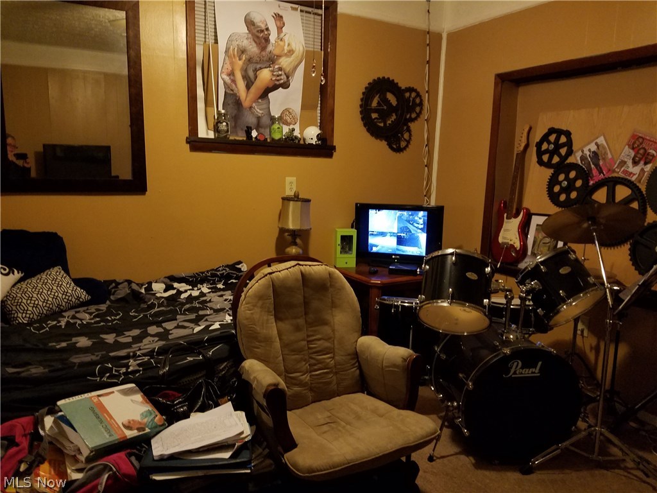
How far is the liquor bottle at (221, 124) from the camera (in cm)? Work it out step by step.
Opposite edges: (221, 110), (221, 138)
True size: about 17.0 cm
Size in the image = 138 - 110 = 28 px
Focal length: about 490 px
Depth = focal length * true size / size in the image = 490 * 17.0 / 28 = 297.5 cm
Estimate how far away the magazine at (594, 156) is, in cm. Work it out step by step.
Opposite edges: (588, 143), (609, 176)
True size: about 23.1 cm
Size in the image = sqrt((609 - 588)^2 + (176 - 143)^2) = 39 px
Depth = focal length * true size / size in the image = 490 * 23.1 / 39 = 290.2 cm
